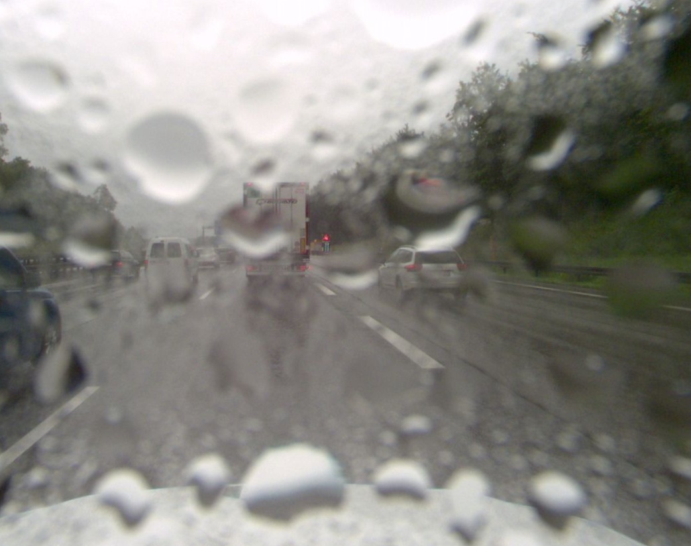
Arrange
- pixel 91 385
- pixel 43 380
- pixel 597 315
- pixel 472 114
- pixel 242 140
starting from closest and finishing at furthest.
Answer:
1. pixel 91 385
2. pixel 43 380
3. pixel 597 315
4. pixel 242 140
5. pixel 472 114

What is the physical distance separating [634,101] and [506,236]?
16880 mm

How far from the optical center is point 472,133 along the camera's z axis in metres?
54.8

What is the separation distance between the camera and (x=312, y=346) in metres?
25.1

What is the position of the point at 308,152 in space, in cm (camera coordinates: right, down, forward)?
(-157, -466, 2468)

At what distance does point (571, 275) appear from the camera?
2615 cm

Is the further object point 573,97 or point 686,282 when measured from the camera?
point 573,97

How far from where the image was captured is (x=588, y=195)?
47.1m

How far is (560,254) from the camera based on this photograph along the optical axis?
3351 cm

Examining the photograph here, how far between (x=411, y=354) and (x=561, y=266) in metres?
19.1

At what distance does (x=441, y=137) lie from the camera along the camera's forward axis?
53.4m

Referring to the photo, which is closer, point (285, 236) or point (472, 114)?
point (285, 236)

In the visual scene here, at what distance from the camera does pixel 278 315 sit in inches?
983

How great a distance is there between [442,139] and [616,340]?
148 feet

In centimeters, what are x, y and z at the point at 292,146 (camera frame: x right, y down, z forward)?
(-219, -489, 2461)

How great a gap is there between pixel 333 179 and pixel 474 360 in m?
17.0

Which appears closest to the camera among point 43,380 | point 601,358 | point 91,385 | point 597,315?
point 91,385

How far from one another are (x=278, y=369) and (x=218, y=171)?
7886 mm

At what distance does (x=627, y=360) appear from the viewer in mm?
8829

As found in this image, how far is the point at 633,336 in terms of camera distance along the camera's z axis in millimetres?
11106

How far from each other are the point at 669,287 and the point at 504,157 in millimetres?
21807

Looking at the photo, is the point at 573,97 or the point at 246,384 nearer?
the point at 246,384

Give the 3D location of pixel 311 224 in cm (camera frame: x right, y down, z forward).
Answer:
(-150, -189, 2499)
